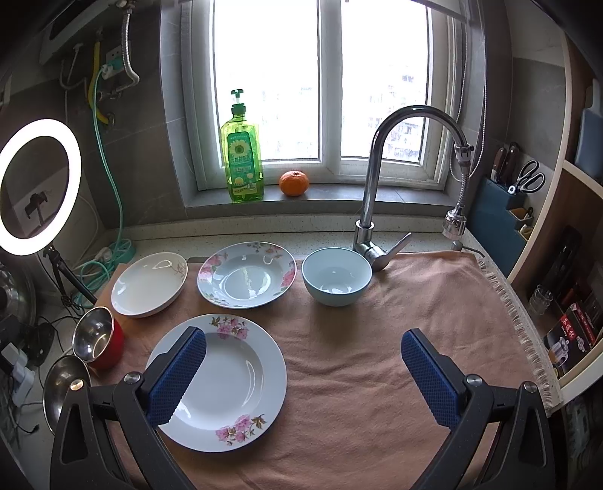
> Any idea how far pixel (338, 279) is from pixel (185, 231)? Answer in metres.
0.456 m
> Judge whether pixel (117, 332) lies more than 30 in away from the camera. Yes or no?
no
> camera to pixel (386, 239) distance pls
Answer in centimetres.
58.4 cm
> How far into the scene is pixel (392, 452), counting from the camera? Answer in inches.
7.7 in
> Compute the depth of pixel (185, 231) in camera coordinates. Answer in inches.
23.4 in
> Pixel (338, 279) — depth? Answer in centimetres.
39.0 cm
